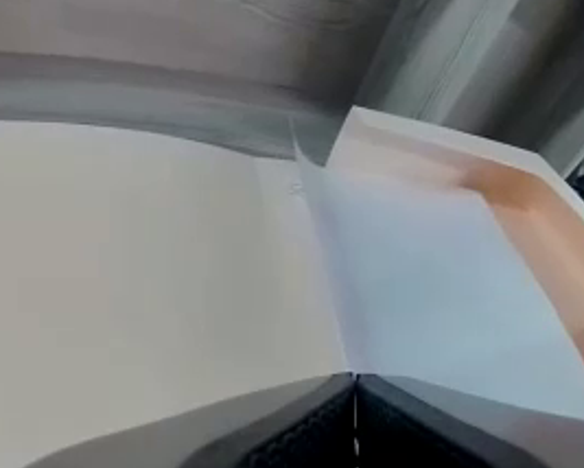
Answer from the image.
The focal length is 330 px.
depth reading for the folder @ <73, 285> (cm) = 14.0
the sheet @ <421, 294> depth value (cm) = 18.9
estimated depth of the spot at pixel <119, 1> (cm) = 23.6
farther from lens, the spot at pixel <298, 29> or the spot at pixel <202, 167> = spot at pixel <298, 29>
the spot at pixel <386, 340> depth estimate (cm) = 16.3
